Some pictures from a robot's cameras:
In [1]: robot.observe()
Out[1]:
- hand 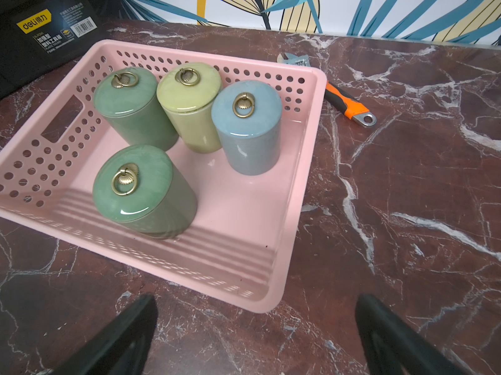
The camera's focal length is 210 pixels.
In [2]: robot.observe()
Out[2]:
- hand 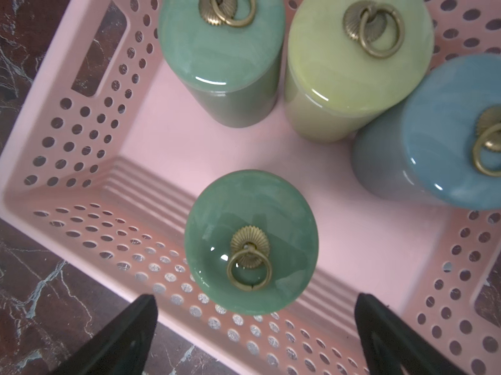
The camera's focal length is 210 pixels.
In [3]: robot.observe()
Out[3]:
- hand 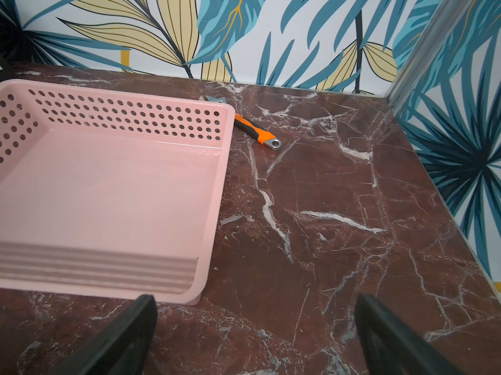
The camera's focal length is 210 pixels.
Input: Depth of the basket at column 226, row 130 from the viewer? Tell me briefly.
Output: Around 0.290m.
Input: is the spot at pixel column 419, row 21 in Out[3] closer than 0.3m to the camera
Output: no
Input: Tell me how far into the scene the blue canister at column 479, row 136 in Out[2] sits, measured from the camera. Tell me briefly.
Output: Roughly 0.100m.
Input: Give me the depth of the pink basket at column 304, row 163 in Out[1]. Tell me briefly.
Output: I'd say 0.205m.
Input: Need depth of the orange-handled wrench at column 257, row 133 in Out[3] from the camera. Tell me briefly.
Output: Close to 0.394m.
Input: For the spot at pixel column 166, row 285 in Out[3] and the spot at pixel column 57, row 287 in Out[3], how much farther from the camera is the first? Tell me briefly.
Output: Something like 0.082m.
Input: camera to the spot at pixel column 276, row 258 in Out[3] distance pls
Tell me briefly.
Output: Roughly 0.282m.
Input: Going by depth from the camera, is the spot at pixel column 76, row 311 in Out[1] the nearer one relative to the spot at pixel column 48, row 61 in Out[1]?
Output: yes
